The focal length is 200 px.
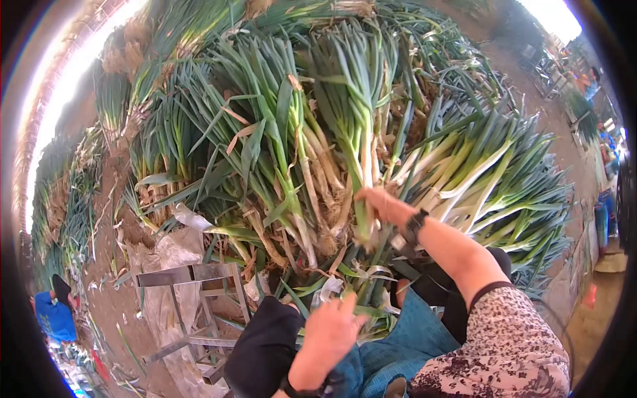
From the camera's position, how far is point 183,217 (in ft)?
2.146

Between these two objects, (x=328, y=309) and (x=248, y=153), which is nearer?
(x=328, y=309)

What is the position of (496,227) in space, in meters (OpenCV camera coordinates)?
(0.703, 0.095, 0.595)

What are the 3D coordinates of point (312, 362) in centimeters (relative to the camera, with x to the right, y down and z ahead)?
(-1.4, 22.5, 22.7)

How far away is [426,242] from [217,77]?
0.930m

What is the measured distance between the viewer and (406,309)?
1.672 ft

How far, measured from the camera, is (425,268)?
615 millimetres

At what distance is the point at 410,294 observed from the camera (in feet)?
1.693

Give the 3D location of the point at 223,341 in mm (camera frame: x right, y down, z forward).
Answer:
(-314, 436, 481)

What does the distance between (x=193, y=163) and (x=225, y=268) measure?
1.752 feet

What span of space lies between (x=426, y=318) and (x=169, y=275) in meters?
0.830

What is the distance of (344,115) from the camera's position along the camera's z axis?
64.8cm

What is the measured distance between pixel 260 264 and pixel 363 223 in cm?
43.1

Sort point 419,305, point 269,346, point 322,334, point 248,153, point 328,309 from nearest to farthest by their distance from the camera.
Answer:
point 322,334 < point 328,309 < point 269,346 < point 419,305 < point 248,153

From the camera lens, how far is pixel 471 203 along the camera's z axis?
0.574 m

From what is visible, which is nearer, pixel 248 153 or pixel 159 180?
pixel 248 153

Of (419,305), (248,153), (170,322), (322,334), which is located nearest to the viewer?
(322,334)

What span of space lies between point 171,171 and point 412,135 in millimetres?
1056

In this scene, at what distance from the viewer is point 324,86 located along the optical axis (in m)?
0.698

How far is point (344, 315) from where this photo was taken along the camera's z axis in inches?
10.71

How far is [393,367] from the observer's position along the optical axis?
0.309 metres

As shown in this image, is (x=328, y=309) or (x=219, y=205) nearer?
(x=328, y=309)

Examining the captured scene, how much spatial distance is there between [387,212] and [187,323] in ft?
2.885
